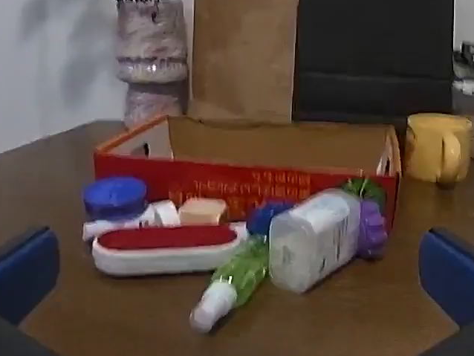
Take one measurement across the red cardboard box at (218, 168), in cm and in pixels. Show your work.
True size: about 32.3 cm
Opposite edges: (94, 163), (399, 177)
Apparent size = sqrt((399 - 94)^2 + (177 - 163)^2) = 305 px
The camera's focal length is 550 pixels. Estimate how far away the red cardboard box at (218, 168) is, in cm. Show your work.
Distance = focal length * true size / apparent size = 550 * 32.3 / 305 = 58.2 cm
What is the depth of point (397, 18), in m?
0.829
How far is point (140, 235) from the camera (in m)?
0.474
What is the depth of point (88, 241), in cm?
51.9
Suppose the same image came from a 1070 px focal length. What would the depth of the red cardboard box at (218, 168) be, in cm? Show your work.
Distance = focal length * true size / apparent size = 1070 * 32.3 / 305 = 113.3 cm
